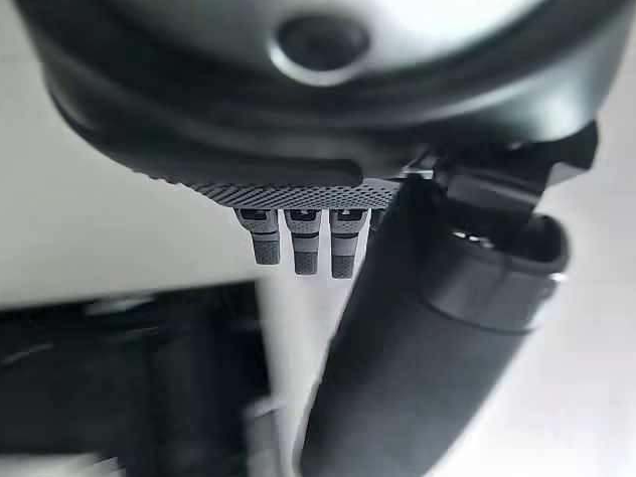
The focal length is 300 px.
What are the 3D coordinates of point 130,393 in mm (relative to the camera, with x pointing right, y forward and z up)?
(-249, 410, -207)

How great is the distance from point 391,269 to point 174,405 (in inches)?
17.48

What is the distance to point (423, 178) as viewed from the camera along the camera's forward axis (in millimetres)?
65

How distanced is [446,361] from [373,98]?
0.06 metres

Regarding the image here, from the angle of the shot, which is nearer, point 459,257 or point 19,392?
point 459,257

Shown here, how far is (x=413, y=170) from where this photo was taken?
63mm

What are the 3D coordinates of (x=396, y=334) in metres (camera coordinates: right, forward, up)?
(0.019, 0.070, -0.023)

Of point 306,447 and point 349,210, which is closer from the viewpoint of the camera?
point 306,447

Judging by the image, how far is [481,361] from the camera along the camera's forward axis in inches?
2.52

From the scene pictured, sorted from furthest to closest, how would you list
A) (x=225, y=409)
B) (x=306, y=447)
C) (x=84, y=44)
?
(x=225, y=409) → (x=306, y=447) → (x=84, y=44)

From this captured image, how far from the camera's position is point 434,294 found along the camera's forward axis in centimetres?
6.3

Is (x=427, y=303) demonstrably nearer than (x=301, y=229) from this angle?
Yes

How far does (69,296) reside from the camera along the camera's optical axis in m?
0.44

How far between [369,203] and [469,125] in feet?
0.18

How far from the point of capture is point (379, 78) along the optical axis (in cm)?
4.7

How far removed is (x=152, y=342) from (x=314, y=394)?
0.40m

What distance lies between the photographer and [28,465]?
38.7 centimetres

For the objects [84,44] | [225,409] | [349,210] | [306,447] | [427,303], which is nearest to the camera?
[84,44]

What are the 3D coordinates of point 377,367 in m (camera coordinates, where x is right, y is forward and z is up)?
(0.015, 0.075, -0.032)

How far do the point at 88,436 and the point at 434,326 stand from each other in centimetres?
52.6

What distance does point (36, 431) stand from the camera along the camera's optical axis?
0.39 meters

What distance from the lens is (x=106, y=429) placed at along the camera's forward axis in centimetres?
40.4

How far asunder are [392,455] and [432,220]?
0.211ft
